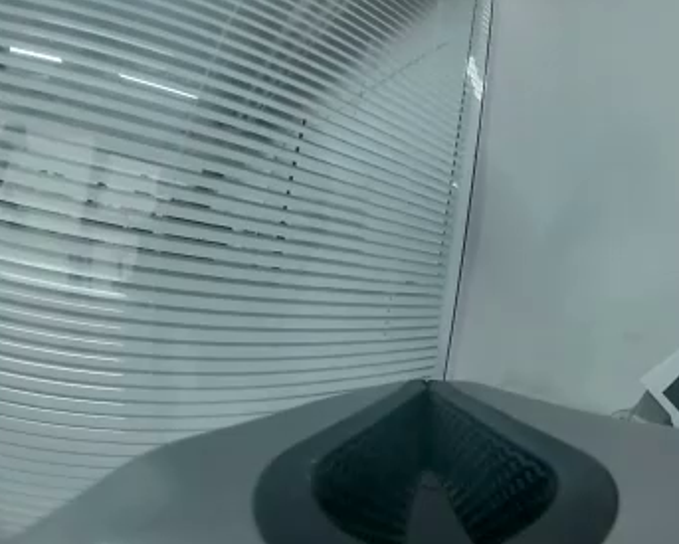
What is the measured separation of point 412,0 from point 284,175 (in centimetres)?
48.7

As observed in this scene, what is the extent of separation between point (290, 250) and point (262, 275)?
0.06 meters

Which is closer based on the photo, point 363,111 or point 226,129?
point 226,129

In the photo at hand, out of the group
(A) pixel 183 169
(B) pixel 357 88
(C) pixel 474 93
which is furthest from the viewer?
(C) pixel 474 93

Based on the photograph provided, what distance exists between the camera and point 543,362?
51.3 cm

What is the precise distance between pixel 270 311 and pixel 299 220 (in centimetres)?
15.2

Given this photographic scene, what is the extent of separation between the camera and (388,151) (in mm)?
537

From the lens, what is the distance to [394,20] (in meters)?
0.48

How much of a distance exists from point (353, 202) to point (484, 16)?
63.6 centimetres

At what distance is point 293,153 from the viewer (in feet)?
1.54

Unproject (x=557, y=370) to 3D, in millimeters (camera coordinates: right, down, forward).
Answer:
(424, 220, 492)

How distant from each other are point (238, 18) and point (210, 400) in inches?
23.11

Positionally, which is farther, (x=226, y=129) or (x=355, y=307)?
(x=355, y=307)

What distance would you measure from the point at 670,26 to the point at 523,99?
0.45 metres

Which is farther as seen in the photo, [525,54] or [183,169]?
[525,54]

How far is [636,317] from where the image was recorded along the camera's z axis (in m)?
0.38

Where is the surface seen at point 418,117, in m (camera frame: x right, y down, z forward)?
(0.148, -0.318, 0.547)

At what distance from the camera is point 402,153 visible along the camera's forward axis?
0.55 m

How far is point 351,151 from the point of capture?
1.665 feet

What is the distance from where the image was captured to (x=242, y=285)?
474 millimetres

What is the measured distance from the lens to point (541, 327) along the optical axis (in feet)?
1.70

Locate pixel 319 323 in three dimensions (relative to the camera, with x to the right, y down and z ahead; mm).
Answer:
(-35, 89, 536)

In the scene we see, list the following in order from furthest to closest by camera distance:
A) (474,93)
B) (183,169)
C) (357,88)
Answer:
(474,93)
(357,88)
(183,169)
